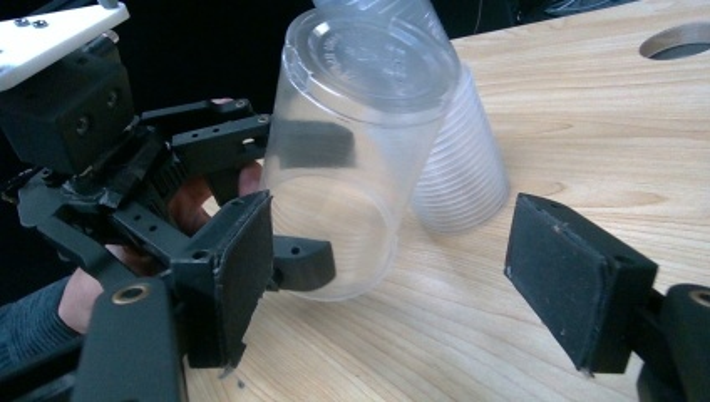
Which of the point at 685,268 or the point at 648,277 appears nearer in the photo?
the point at 648,277

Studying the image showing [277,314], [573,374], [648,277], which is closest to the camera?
[648,277]

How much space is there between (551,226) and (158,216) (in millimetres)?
146

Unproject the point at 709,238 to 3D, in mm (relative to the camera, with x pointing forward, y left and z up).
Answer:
(172, -169, -18)

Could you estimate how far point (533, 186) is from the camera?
247 millimetres

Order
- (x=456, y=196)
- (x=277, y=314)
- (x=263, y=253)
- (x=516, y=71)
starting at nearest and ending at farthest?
(x=263, y=253), (x=456, y=196), (x=277, y=314), (x=516, y=71)

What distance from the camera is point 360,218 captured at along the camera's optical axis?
135 millimetres

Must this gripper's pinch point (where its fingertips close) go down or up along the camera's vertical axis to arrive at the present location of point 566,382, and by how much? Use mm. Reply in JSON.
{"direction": "down", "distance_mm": 72}

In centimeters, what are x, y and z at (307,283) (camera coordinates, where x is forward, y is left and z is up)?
(12.9, 1.6, -2.9)

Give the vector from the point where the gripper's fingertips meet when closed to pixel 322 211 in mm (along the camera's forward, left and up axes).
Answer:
(22, 21, 4)

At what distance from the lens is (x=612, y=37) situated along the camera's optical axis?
323 millimetres

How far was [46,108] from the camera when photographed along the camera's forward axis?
12.5 cm

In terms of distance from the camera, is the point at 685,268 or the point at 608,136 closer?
the point at 685,268

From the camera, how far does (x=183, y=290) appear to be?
6.9 centimetres

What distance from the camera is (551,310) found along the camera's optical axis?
8.5 cm

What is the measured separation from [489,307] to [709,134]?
6.42 inches

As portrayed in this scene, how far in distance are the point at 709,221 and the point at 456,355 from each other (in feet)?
0.46

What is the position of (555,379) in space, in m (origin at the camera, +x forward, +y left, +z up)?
(0.163, -0.091, -0.080)

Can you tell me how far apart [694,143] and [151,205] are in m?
0.29

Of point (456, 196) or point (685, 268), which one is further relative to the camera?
point (456, 196)

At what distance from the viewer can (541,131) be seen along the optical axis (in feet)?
0.93

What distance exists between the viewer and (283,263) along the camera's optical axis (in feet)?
0.40

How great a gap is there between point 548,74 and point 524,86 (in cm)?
2.2

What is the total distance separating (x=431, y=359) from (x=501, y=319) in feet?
0.14

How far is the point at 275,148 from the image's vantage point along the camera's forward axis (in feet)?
0.45

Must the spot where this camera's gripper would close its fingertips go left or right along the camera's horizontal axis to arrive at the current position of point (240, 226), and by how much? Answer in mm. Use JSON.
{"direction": "left", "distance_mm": 34}

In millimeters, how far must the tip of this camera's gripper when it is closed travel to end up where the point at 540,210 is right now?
44
